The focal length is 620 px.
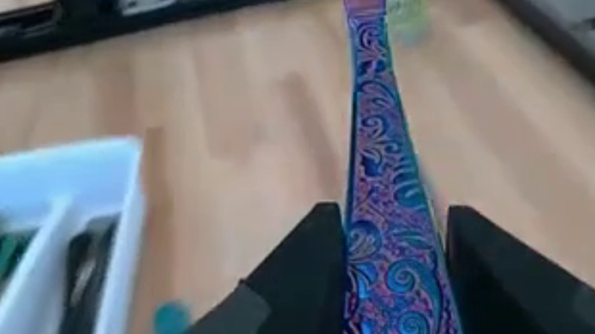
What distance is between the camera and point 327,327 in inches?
2.77

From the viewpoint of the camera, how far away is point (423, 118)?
1.437ft

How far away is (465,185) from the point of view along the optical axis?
1.256 feet

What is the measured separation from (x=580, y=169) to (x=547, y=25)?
0.159 meters

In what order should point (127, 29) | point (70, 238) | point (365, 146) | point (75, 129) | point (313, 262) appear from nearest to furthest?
point (313, 262) < point (365, 146) < point (70, 238) < point (75, 129) < point (127, 29)

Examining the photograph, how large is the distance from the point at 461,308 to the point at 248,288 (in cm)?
3.2

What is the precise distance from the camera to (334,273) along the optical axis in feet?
0.265

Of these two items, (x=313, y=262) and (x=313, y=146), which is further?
(x=313, y=146)

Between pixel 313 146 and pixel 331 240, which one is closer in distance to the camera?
pixel 331 240

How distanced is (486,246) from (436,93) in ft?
1.268

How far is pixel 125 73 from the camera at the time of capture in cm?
55.2

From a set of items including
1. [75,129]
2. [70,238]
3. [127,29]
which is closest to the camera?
[70,238]

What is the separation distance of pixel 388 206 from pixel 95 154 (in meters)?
0.318

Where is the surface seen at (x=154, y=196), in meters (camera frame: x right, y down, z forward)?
(-0.093, 0.019, 0.425)

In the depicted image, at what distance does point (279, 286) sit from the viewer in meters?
0.076

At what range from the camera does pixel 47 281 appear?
36.1 centimetres

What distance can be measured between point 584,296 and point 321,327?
31 millimetres

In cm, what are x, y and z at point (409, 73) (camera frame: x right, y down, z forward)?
(8.8, -7.3, 48.3)

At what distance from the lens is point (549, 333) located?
64mm

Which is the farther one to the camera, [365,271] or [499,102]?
[499,102]

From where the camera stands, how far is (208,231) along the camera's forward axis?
0.394 metres

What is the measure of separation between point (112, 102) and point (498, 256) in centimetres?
47.3

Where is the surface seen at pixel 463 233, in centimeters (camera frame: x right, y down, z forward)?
(2.5, 1.0, 9.2)
